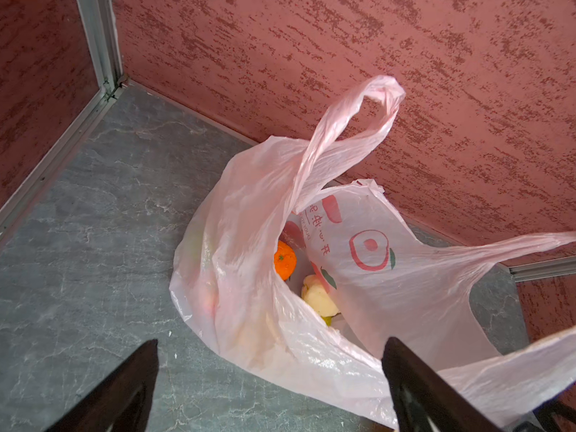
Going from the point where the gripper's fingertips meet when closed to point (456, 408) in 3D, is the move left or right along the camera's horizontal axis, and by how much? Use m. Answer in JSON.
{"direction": "right", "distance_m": 0.051}

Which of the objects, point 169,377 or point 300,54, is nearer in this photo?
point 169,377

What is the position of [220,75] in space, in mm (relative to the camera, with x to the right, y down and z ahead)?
(-124, -241, 436)

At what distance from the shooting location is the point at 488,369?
0.19m

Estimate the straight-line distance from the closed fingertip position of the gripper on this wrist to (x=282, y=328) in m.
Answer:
0.12

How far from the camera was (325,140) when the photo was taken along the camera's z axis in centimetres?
13.5

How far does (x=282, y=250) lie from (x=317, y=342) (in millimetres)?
208

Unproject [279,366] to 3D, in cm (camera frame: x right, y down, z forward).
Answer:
(-1.0, 15.3, 26.6)

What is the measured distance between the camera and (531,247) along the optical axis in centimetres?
24.6

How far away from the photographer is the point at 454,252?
0.938ft

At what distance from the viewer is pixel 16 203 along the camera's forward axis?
1.134 ft

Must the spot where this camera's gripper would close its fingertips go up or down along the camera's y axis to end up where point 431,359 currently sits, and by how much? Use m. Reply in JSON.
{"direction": "down", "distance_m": 0.089}

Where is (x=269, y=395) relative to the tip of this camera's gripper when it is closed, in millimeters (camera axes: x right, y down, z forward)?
(-22, 203, 274)

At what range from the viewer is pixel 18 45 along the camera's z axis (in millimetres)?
278

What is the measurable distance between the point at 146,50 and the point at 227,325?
18.22 inches

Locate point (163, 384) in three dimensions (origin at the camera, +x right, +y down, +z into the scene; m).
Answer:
(-0.166, 0.210, 0.315)

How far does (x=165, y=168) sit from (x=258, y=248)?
0.32 meters

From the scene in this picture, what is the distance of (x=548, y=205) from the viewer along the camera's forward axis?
0.56 metres

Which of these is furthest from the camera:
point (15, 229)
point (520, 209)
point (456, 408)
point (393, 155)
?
point (520, 209)

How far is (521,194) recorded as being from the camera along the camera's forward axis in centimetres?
54.4

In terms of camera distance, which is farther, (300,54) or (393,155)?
(393,155)

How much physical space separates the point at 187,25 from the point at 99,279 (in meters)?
0.39

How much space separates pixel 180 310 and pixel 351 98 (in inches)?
13.56

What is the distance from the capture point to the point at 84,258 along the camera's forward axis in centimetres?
32.3

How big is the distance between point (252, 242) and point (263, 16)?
0.33 meters

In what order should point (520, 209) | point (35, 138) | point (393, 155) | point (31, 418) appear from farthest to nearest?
point (520, 209), point (393, 155), point (35, 138), point (31, 418)

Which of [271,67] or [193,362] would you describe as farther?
[271,67]
